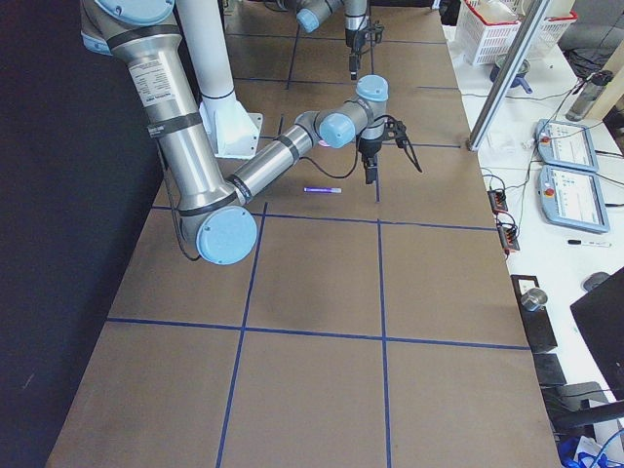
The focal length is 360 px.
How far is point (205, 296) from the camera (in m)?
1.080
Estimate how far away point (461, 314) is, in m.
1.048
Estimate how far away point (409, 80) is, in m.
1.713
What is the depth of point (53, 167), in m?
0.888
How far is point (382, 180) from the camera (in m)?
1.349
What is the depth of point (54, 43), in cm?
84.1
